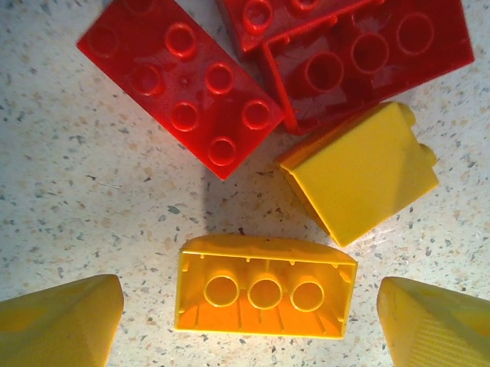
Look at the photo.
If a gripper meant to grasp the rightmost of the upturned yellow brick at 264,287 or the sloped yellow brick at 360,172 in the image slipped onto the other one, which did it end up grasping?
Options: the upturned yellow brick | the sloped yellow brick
the upturned yellow brick

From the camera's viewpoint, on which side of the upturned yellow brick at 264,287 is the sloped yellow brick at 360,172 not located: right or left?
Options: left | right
left

